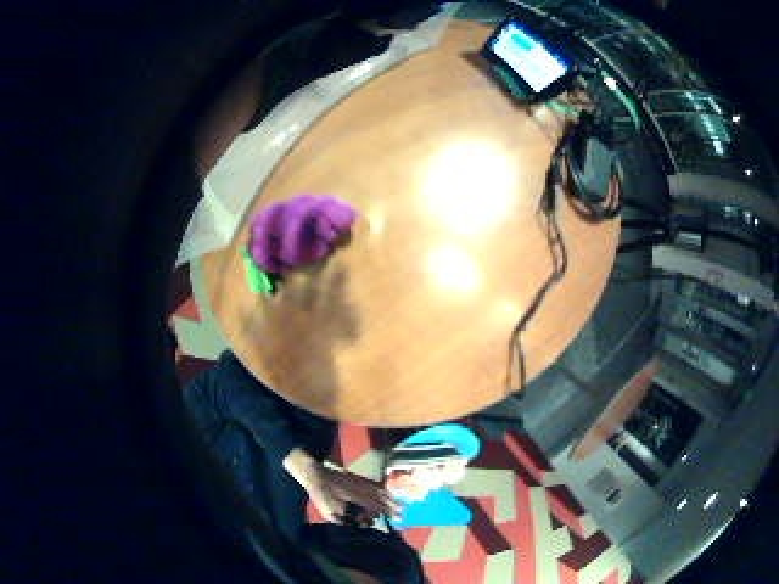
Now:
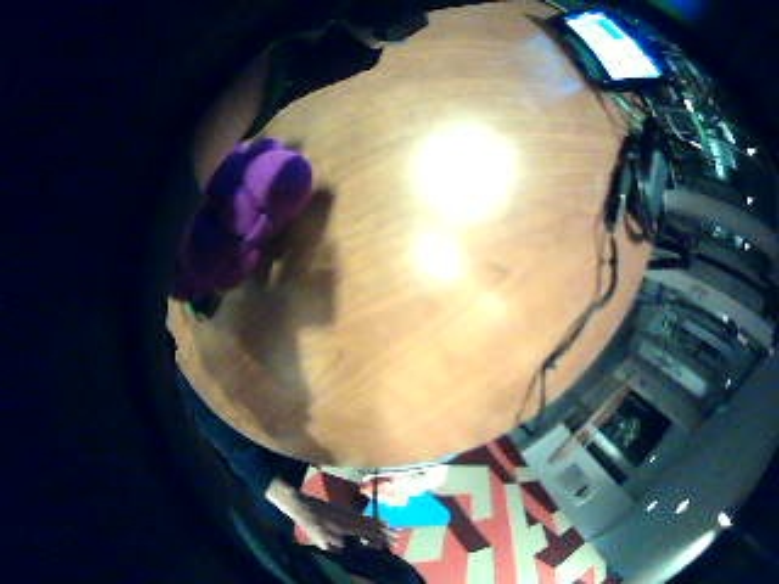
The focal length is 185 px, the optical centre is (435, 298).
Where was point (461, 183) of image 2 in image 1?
[419, 211]
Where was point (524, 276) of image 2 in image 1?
[471, 259]
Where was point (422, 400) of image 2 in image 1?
[414, 350]
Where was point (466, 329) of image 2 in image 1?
[436, 295]
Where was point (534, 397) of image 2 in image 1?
[514, 364]
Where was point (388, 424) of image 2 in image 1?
[392, 372]
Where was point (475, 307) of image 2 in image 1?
[439, 281]
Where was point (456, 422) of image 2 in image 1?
[445, 377]
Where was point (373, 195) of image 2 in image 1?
[374, 224]
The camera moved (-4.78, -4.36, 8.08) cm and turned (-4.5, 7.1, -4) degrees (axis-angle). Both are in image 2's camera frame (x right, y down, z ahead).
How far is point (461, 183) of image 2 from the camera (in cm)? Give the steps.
In image 1: (419, 211)
Lens distortion: too large to triangulate
Depth ≈ 9.5 cm
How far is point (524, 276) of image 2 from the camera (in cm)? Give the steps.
In image 1: (471, 259)
Lens distortion: small
With the camera's turn undone = (471, 259) rotated by (4.5, -7.1, 4) degrees = (451, 246)
Disparity in x = 451 − 524 = -73 px
Pixels from centre = 451 − 435 = 16 px
Depth = (focal length × move right − pixels from centre × move ahead) / disparity = (185 × (-4.78) − 16 × 8.08) / (-73) = (-884.3 − 129.28) / (-73) = -1013.58 / (-73) = 13.9 cm
